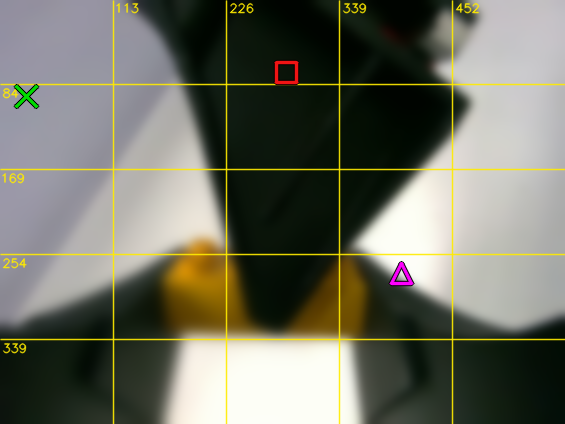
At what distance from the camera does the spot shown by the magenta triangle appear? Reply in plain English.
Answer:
Roughly 14.3 in from the viewpoint.
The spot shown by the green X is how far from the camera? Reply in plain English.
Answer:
Roughly 19.8 in.
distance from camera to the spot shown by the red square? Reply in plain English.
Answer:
The depth is 3.0 in.
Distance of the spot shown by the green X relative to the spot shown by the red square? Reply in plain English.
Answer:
Estimated: 23.1 in.
